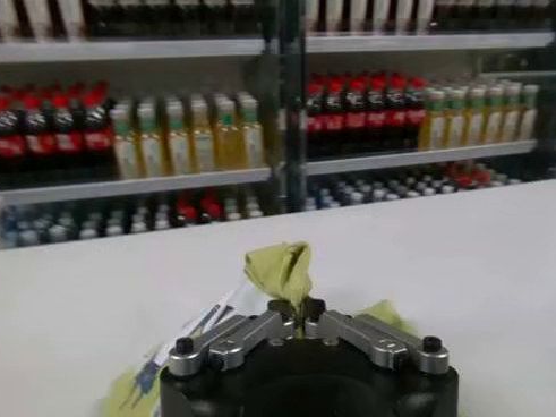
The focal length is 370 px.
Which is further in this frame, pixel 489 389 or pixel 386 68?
pixel 386 68

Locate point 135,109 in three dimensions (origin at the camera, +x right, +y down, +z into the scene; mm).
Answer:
(-431, -298, 1114)

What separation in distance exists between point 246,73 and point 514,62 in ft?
3.398

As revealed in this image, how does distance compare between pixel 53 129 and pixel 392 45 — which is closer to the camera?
pixel 53 129

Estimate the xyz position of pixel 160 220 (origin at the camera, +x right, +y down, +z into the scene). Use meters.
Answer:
(-0.373, 0.037, 1.172)

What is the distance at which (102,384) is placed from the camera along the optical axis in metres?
0.336

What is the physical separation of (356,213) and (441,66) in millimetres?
1212

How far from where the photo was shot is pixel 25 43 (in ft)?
2.962

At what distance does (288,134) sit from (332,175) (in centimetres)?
46.7

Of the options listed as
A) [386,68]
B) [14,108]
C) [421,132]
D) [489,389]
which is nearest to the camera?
[489,389]

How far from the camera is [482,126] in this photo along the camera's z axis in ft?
4.322

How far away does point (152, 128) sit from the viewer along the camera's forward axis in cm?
104.9

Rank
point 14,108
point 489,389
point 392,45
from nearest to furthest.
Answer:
1. point 489,389
2. point 14,108
3. point 392,45

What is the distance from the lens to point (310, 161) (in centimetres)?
116.5

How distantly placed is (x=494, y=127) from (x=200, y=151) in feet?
3.378

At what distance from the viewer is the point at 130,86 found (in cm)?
127.0

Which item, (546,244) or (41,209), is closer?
(546,244)

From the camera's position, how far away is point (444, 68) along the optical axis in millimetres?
1564

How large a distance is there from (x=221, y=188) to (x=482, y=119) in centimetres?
95.7

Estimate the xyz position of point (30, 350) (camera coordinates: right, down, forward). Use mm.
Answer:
(-253, 145, 373)

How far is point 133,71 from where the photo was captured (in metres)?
1.255

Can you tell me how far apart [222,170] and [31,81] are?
0.701 meters

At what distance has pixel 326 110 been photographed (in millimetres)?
1156
